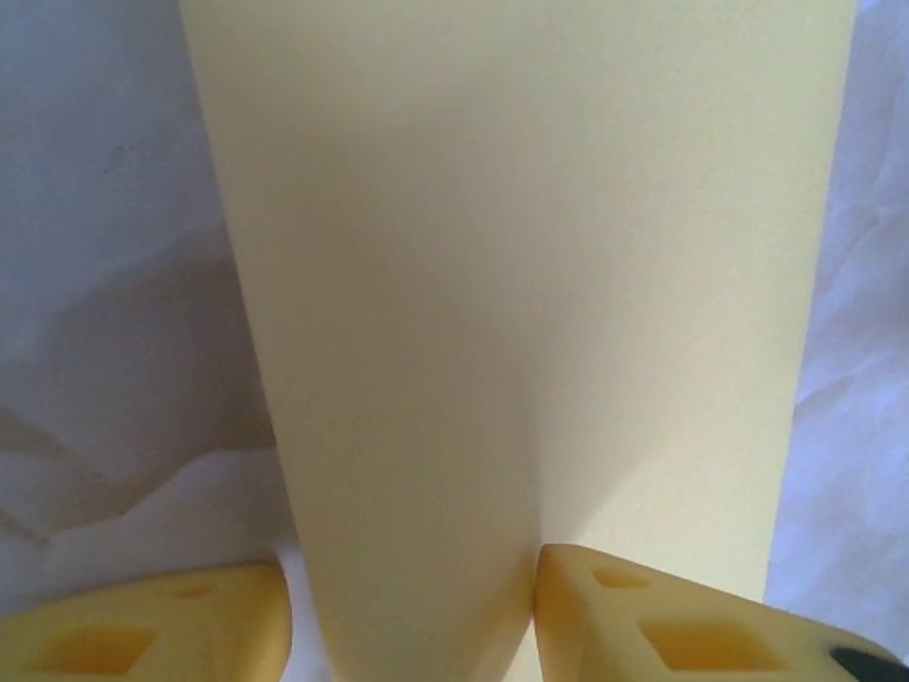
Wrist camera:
Pointing the fingers straight at the paper seen at 544,215 calls for a shift of 1.7 centimeters right and 4.8 centimeters up.
Depth-wise, along the approach, the paper seen at 544,215 lies in front of the fingers by 1.0 centimeters.
